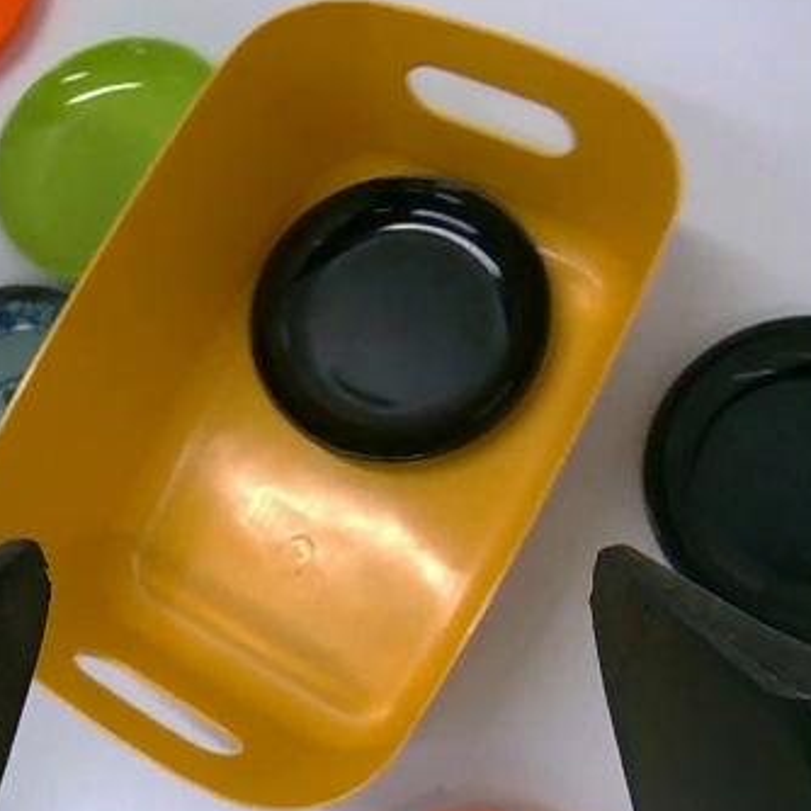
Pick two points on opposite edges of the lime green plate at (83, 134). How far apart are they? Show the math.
True size ≈ 14.0 cm
Edges: (15, 244), (145, 39)
Size in the image = sqrt((145 - 15)^2 + (244 - 39)^2) = 243 px
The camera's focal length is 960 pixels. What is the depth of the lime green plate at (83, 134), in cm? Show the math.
Depth = focal length * true size / size in the image = 960 * 14.0 / 243 = 55.3 cm
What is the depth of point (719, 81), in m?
0.48
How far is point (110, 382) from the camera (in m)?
0.44
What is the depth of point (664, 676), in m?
0.12
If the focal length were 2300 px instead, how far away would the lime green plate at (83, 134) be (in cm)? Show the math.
Depth = focal length * true size / size in the image = 2300 * 14.0 / 243 = 132.5 cm
